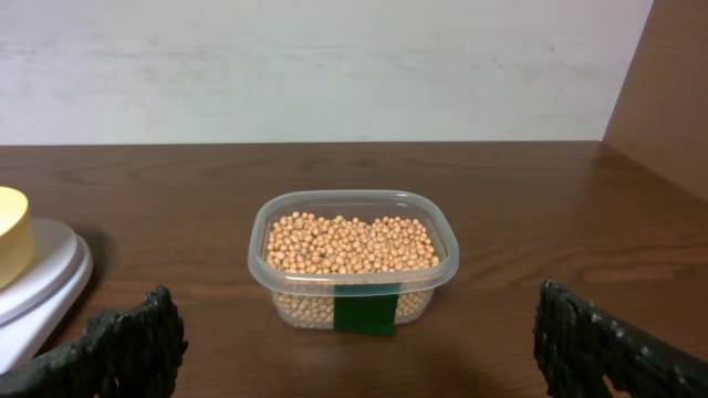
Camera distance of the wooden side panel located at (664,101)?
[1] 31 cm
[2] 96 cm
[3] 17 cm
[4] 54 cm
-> 4
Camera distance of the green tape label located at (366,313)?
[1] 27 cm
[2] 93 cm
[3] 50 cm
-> 1
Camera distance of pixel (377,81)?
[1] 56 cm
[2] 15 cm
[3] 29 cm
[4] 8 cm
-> 1
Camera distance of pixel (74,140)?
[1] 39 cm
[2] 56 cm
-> 2
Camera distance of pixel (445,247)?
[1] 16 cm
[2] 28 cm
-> 2
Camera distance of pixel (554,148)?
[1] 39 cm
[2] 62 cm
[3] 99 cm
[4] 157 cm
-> 2
